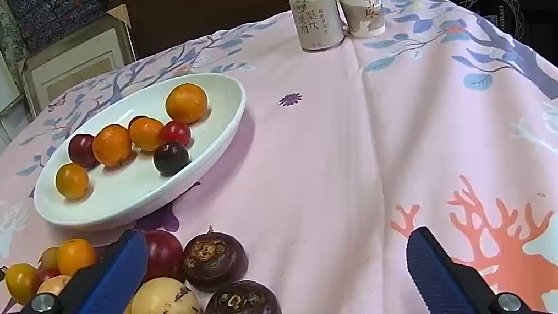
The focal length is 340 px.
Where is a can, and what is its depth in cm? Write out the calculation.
Location: (313, 1)
Edge pixels: (294, 21), (337, 9)
Span in pixels = sqrt((337 - 294)^2 + (21 - 9)^2) = 45 px
Actual span: about 6.1 cm
Depth = focal length * actual span / span in pixels = 340 * 6.1 / 45 = 46.1 cm
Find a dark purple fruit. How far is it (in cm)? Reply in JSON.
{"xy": [170, 158], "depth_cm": 29.0}
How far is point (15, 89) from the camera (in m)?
1.258
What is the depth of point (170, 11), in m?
1.157
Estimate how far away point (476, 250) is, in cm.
16.3
